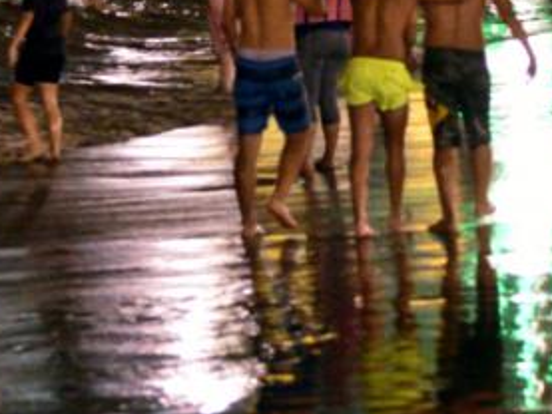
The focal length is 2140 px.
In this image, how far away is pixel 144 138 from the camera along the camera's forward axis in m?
15.7

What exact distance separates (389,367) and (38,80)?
6.64 metres

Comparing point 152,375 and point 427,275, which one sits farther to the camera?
point 427,275

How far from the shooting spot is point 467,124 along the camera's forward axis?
407 inches

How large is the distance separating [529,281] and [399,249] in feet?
3.40

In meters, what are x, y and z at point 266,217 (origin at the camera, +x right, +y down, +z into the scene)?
(-0.05, 0.06, 11.20)

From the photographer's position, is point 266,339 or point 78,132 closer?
point 266,339

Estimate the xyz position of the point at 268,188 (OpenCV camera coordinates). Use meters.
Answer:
(-0.05, -0.11, 12.30)

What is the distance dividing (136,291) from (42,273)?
766 mm

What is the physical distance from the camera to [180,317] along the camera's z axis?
347 inches

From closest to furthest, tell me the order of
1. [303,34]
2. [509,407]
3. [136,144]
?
[509,407] < [303,34] < [136,144]

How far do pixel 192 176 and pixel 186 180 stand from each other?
0.18m

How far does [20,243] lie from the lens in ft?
35.8

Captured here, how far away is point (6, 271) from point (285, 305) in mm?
1697

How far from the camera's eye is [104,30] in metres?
27.6

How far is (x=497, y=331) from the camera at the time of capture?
8.28m

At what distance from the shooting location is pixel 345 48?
12237 mm

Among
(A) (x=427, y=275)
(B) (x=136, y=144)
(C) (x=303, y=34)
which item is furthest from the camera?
(B) (x=136, y=144)

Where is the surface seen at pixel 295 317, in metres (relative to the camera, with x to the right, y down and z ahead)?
(0.08, 0.45, 8.73)

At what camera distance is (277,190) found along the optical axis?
35.4 ft

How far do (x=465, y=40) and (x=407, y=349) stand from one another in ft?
8.34

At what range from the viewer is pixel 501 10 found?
1063 centimetres
